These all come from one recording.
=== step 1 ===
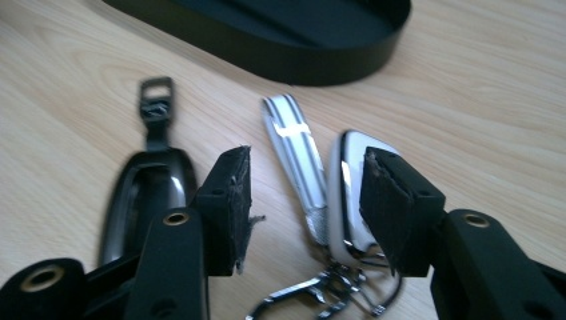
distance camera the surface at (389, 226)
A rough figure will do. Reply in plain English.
The surface at (389, 226) sits 0.08 meters from the camera.
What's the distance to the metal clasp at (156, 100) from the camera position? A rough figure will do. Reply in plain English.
In camera coordinates, the metal clasp at (156, 100) has a depth of 0.17 meters.
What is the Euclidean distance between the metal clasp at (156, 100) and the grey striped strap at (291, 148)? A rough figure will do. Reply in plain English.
The actual distance between the metal clasp at (156, 100) and the grey striped strap at (291, 148) is close to 0.09 meters.
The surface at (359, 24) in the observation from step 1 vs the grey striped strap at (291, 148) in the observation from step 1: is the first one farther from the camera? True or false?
true
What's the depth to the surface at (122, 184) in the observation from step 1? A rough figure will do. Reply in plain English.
The estimated depth of the surface at (122, 184) in the observation from step 1 from the camera is 0.13 meters.
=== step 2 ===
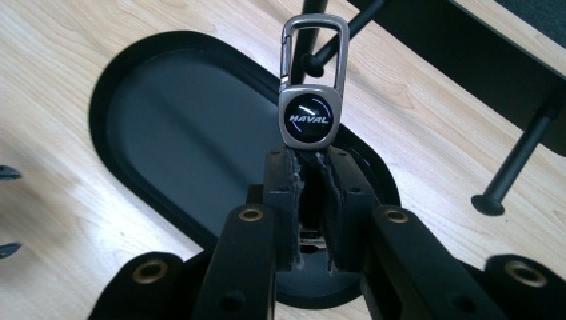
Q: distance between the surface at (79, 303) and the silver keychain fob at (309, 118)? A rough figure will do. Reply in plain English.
The straight-line distance between the surface at (79, 303) and the silver keychain fob at (309, 118) is 0.27 meters.
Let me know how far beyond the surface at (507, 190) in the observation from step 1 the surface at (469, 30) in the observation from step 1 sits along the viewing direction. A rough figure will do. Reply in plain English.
Seen from the camera, the surface at (469, 30) in the observation from step 1 lies further off than the surface at (507, 190) in the observation from step 1 by about 0.10 meters.
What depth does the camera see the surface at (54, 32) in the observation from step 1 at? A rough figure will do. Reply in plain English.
The distance between the camera and the surface at (54, 32) in the observation from step 1 comes out to 0.22 meters.
